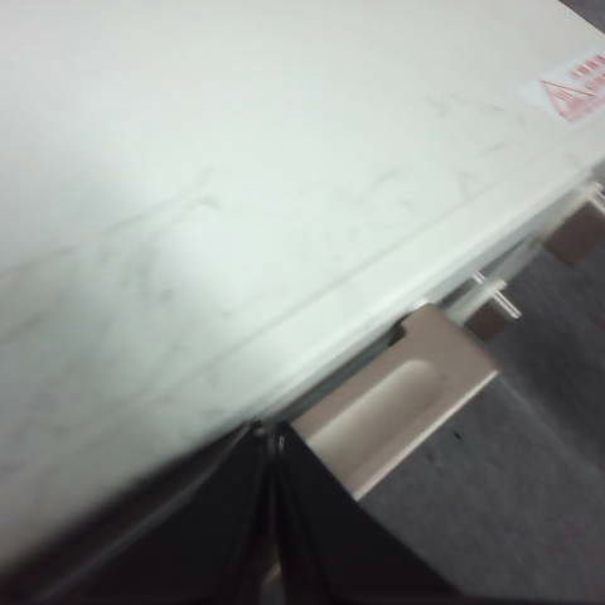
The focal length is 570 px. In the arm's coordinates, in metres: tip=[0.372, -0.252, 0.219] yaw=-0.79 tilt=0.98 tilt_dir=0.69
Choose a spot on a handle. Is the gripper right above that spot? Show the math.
Handle: at (402, 409)
Going straight down, the gripper lands at: (271, 418)
Error right in the picture ≈ 0.033 m
Error up in the picture ≈ 0.004 m
Picture right, in the arm's axes = (cos(yaw), sin(yaw)) = (cos(-0.79), sin(-0.79)) = (0.704, -0.710)
Picture up, in the arm's axes = (-sin(yaw), cos(yaw)) = (0.710, 0.704)
Move = error right × picture right + error up × picture up = 0.033 × (0.704, -0.710) + 0.004 × (0.710, 0.704) = (0.026, -0.021) m
Goal = tip + move = (0.372, -0.252) + (0.026, -0.021) = (0.398, -0.273) m
Length of the move = √(0.026² + (-0.021)²) = 0.033 m
Lined up (within 0.02 m)? 0.033 ≥ 0.02, so no
